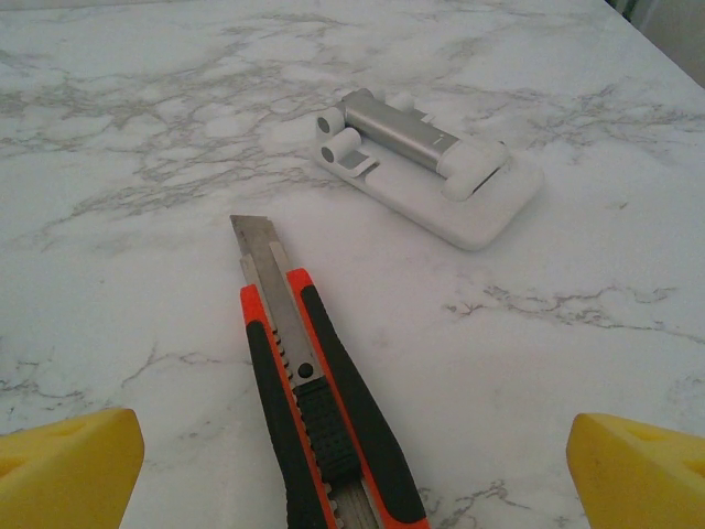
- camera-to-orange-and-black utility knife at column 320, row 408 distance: 13.8 cm.
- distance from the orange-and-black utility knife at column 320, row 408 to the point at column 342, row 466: 1.9 cm.
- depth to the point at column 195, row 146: 25.0 cm.
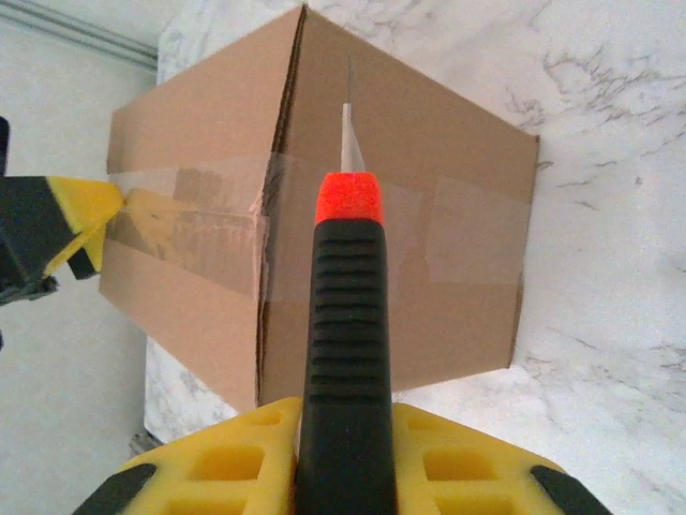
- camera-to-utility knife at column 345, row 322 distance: 6.9 cm.
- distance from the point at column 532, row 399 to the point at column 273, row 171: 19.4 cm.
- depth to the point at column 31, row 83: 70.3 cm.
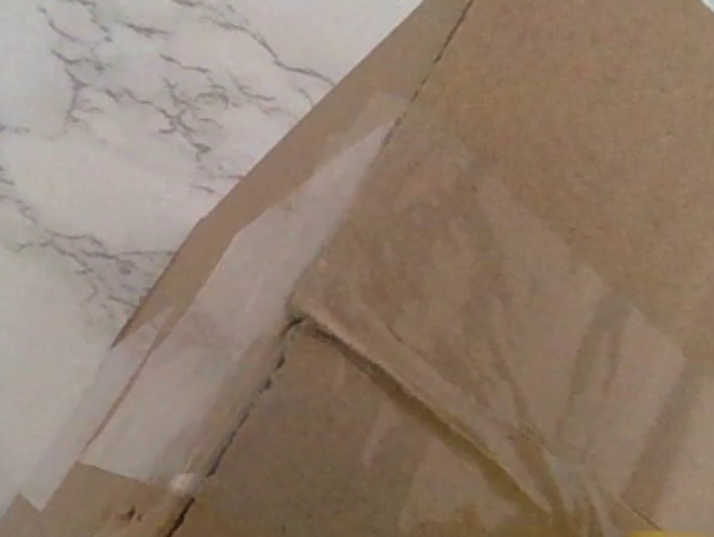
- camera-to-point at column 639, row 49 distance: 10.6 cm.
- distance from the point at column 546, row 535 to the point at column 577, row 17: 6.1 cm.
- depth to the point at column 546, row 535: 9.3 cm.
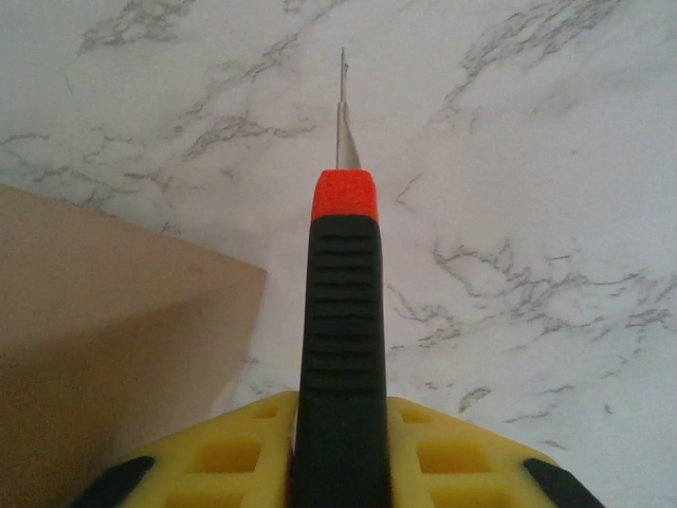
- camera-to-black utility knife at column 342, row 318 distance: 7.0 cm.
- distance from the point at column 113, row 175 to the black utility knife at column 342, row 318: 19.1 cm.
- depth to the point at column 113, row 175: 21.3 cm.
